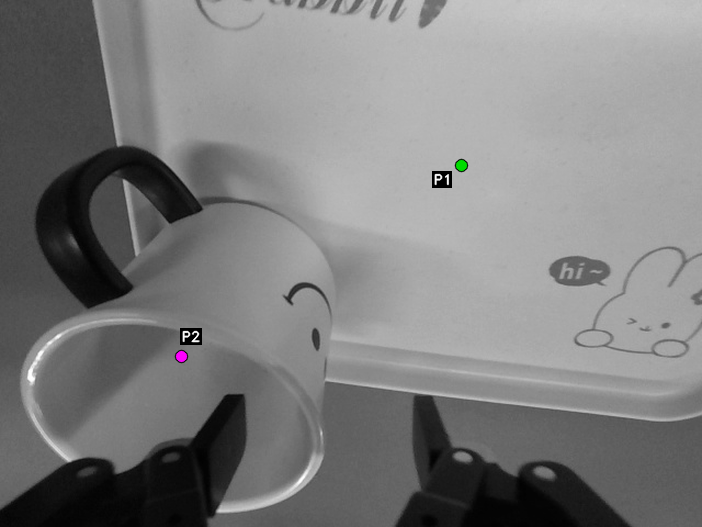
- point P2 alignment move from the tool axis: 67 millimeters to the left; 21 millimeters up
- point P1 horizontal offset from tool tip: 54 millimeters to the right
